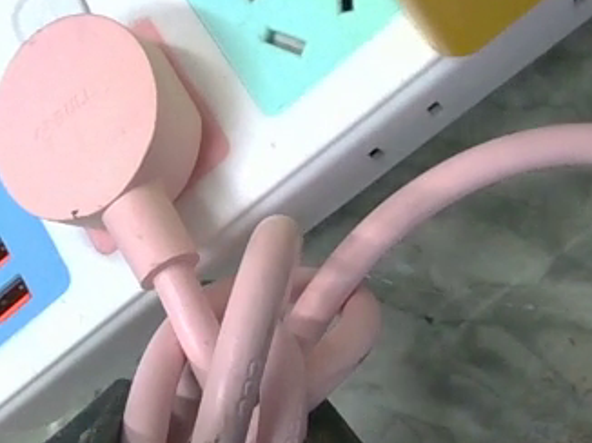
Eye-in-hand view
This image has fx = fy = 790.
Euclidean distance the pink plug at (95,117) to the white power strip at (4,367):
60 mm
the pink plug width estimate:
37 mm
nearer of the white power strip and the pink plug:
the pink plug
